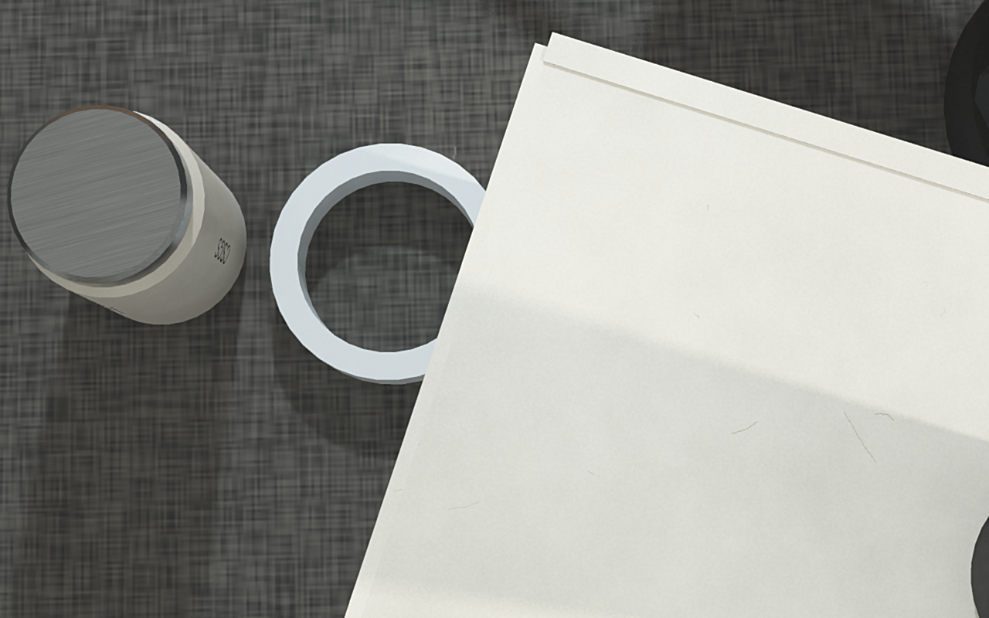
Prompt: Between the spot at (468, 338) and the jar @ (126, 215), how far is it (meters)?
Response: The Euclidean distance from the jar @ (126, 215) to the spot at (468, 338) measures 0.217m.

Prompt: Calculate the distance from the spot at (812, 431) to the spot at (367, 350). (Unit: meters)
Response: The real-world distance between the spot at (812, 431) and the spot at (367, 350) is approximately 0.296m.

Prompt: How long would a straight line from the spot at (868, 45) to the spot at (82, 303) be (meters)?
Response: Measured point to point, the spot at (868, 45) and the spot at (82, 303) are 0.355m apart.

